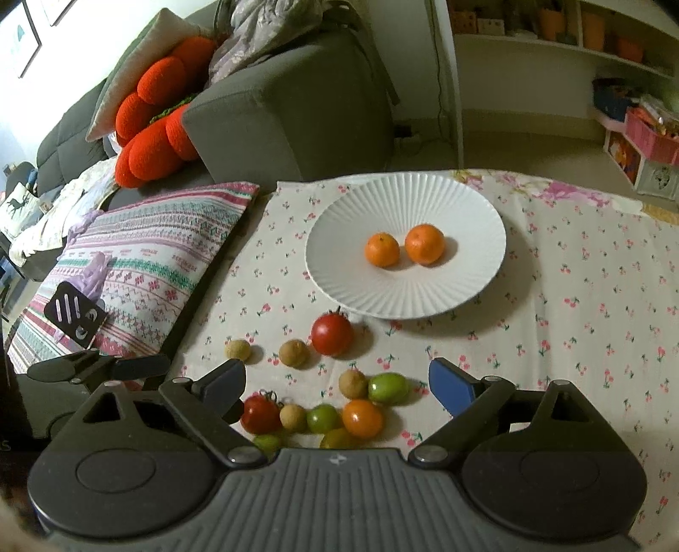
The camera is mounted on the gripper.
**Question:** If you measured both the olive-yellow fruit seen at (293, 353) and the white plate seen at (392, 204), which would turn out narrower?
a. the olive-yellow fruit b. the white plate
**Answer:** a

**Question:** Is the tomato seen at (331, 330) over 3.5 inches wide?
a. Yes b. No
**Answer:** b

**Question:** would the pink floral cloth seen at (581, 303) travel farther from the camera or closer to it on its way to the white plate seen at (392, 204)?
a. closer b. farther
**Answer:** b

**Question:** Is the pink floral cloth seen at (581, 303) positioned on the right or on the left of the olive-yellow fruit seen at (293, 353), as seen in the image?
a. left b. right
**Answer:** b

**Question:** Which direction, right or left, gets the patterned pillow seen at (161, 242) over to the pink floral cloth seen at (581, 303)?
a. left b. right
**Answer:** b

